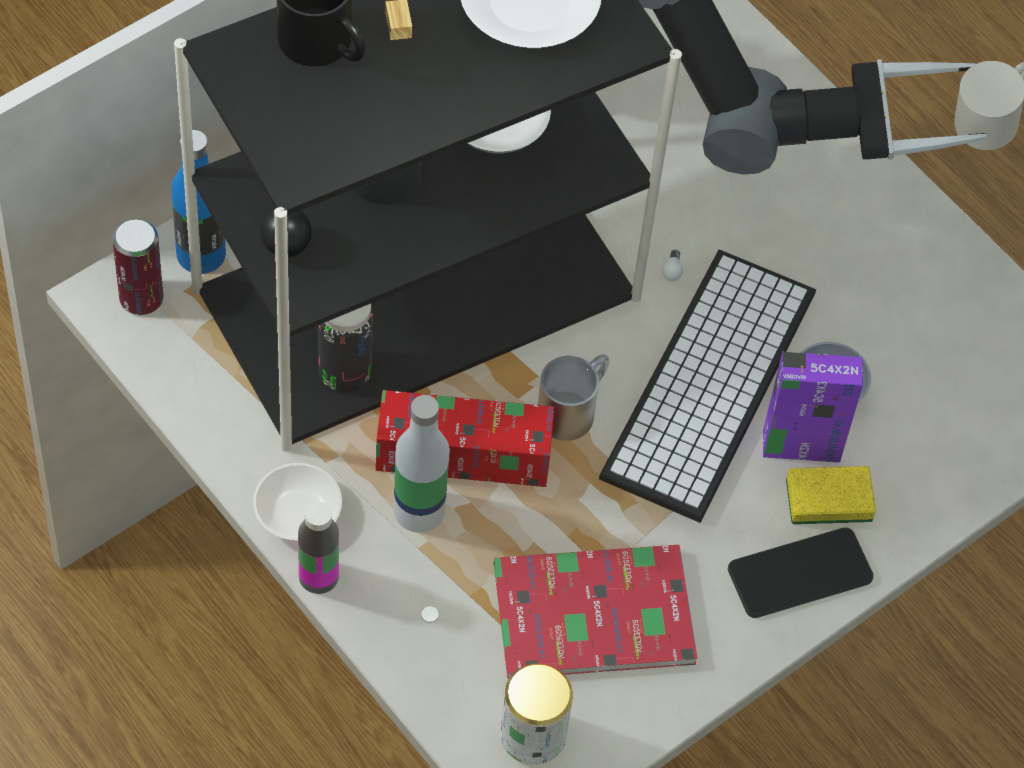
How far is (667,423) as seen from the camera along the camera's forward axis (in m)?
3.444

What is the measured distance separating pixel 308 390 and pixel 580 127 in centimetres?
44.6

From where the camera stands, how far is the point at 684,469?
341.2cm

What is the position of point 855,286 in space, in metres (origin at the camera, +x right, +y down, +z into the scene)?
(0.421, -0.120, 3.582)

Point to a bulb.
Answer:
[672,267]

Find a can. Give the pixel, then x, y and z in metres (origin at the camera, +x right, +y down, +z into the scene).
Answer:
[138,266], at (-0.436, -0.137, 3.411)

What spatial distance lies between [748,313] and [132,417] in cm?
95.8

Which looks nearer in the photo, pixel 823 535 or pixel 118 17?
pixel 823 535

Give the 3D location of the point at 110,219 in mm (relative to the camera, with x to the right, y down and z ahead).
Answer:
(-498, -204, 3621)

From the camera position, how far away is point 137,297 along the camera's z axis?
3.467 metres

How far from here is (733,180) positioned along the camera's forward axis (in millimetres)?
3656

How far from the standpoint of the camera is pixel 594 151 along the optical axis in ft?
11.035

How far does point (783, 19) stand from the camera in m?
4.823

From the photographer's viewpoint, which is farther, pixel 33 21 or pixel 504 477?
pixel 33 21

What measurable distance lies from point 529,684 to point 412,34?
712 millimetres

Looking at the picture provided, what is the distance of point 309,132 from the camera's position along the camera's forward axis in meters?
3.067

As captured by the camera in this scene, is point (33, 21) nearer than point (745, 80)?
No

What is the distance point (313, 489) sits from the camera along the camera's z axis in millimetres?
3385

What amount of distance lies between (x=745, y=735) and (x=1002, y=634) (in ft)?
1.373
